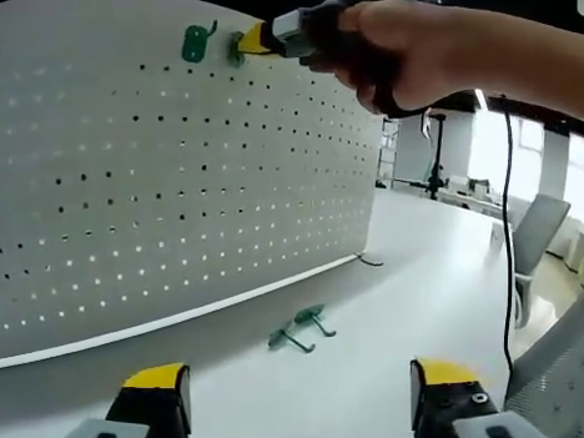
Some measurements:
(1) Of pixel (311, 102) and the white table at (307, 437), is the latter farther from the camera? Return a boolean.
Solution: false
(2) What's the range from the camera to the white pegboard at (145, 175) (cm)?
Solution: 22.7 cm
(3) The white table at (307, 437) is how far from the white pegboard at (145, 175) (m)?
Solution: 0.275 m
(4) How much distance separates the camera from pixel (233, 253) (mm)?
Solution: 327 mm
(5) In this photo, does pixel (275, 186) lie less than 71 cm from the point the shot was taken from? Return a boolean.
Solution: true
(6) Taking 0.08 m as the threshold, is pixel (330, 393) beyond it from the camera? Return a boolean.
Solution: true
